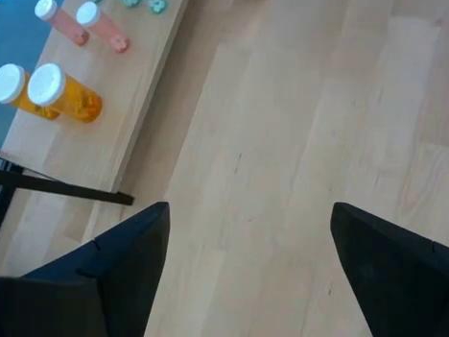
The orange bottle located at 46,90 width?
(A) 7 cm
(B) 4 cm
=> B
Where along the depth axis is the orange bottle located at 46,90, counting from the camera?
(A) 31 cm
(B) 50 cm
=> A
